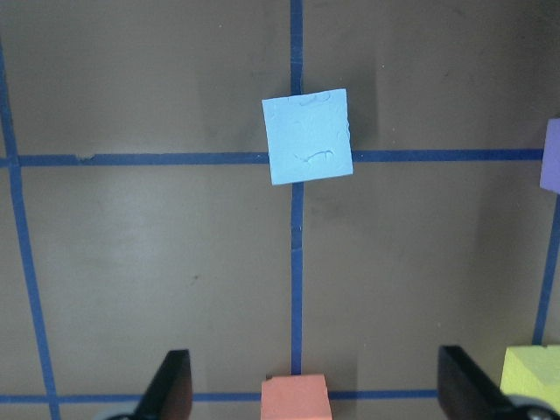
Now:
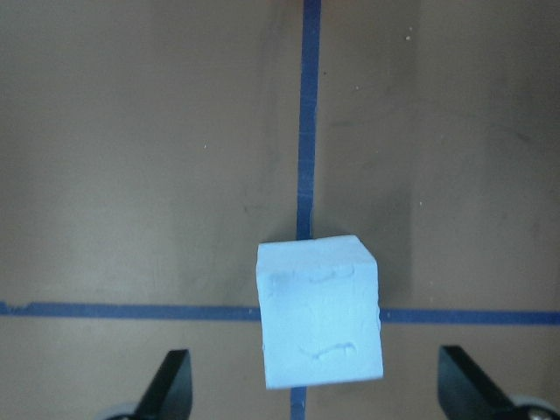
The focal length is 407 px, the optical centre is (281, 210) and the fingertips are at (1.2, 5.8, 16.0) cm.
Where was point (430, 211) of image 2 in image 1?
[391, 72]
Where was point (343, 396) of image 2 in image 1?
[331, 221]
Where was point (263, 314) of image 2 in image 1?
[268, 130]
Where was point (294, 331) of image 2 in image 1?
[290, 141]
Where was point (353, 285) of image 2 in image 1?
[329, 106]
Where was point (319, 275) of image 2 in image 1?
[306, 99]
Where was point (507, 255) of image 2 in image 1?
[449, 105]
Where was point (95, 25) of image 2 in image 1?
out of view
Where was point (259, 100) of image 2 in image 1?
out of view
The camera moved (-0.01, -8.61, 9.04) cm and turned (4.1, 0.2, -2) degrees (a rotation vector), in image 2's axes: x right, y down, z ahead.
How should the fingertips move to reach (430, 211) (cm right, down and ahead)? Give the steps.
Same point in image 1: (391, 72)
Lens distortion: small
Corrected for the turn = (391, 72) rotated by (-4.1, -0.2, 2) degrees = (391, 108)
Shift in y = 108 - 211 = -103 px
Pixels from centre = 108 - 210 = -102 px
Depth = (focal length · move down - pixels from centre · move ahead) / shift = (407 · (-8.61) - (-102) · 9.04) / (-103) = (-3504.27 - (-922.08)) / (-103) = -2582.19 / (-103) = 25.1 cm
Right of the camera = (x - centre x) · depth / focal length = (430 - 281) · 25.1 / 407 = 9.2 cm
Down from the camera = (y - centre y) · depth / focal length = (211 - 210) · 25.1 / 407 = 0.1 cm
Offset = (right, down, depth) - fingertips = (9.2, 0.1, 25.1) - (1.2, 5.8, 16.0) = (8.0, -5.7, 9.1) cm
Between the fingers? no
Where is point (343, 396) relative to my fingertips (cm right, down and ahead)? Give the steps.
Same point in image 1: (331, 221)
Lens distortion: small
Corrected for the turn = (331, 221) rotated by (-4.1, -0.2, 2) degrees = (329, 252)
Shift in y = 252 - 396 = -144 px
Pixels from centre = 252 - 210 = 42 px
Depth = (focal length · move down - pixels from centre · move ahead) / shift = (407 · (-8.61) - 42 · 9.04) / (-144) = (-3504.27 - 379.68) / (-144) = -3883.95 / (-144) = 27.0 cm
Right of the camera = (x - centre x) · depth / focal length = (343 - 281) · 27.0 / 407 = 4.1 cm
Down from the camera = (y - centre y) · depth / focal length = (396 - 210) · 27.0 / 407 = 12.3 cm
Offset = (right, down, depth) - fingertips = (4.1, 12.3, 27.0) - (1.2, 5.8, 16.0) = (2.9, 6.5, 11.0) cm
Between the fingers? no
